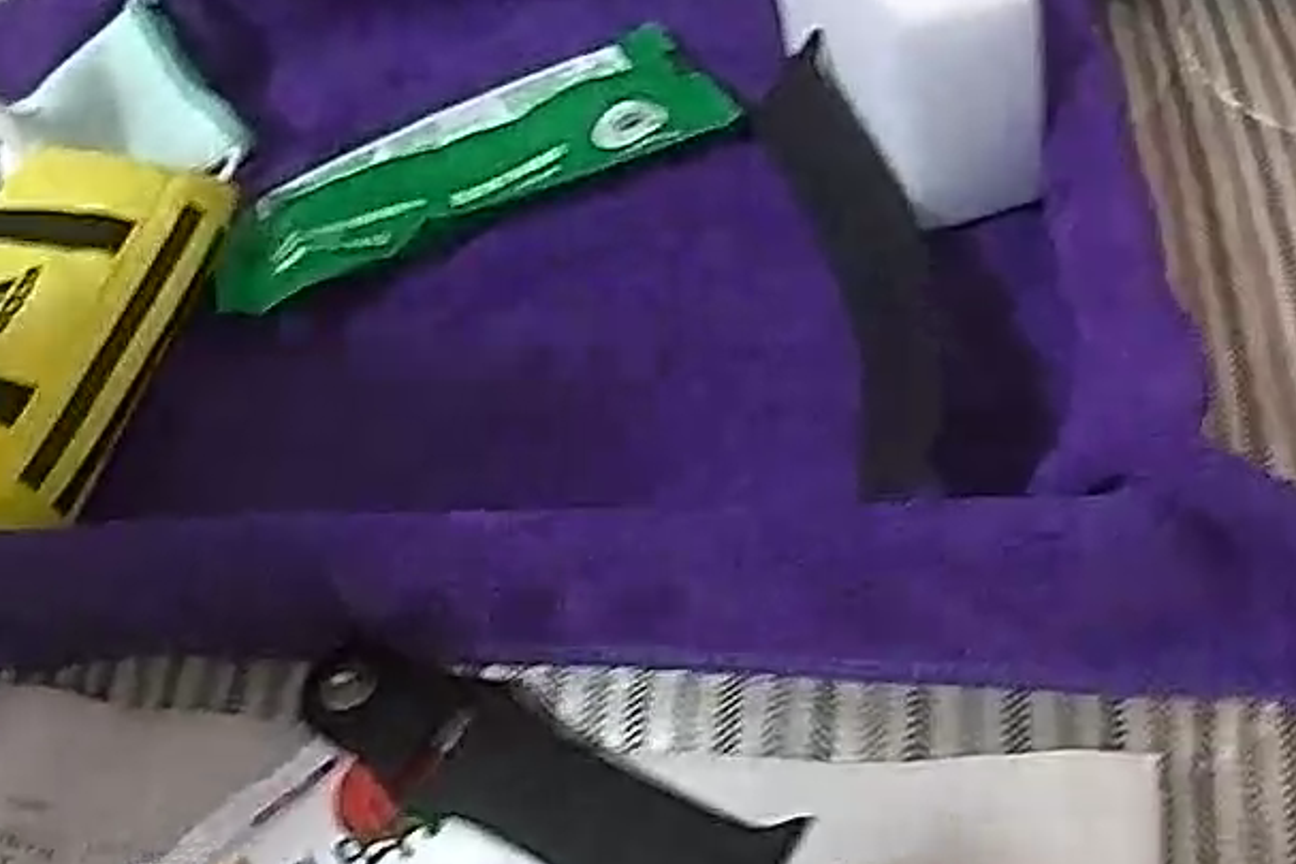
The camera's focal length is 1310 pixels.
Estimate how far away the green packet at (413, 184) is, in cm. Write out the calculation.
Actual size ≈ 12.3 cm
Edges: (220, 261), (703, 71)
Size in pixels = √((703 − 220)² + (261 − 71)²) = 519 px
Distance = focal length × actual size ÷ size in pixels = 1310 × 12.3 ÷ 519 = 31.0 cm
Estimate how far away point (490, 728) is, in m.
0.223
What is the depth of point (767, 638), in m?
0.208
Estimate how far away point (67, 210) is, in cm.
28.6
